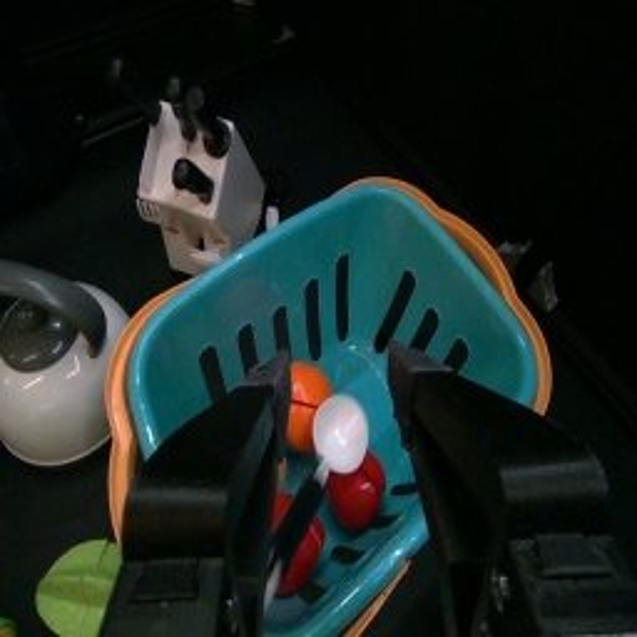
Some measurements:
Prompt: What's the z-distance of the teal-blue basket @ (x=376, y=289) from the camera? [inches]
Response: Close to 14.7 in.

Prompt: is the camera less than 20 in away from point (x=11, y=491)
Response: yes

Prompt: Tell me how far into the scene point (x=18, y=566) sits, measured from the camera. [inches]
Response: Roughly 11.9 in.

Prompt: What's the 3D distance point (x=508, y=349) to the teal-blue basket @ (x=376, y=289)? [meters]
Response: It's about 0.130 m.

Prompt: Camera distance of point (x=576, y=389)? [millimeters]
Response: It's 415 mm away.

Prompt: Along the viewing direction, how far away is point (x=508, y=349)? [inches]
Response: 11.0 in.

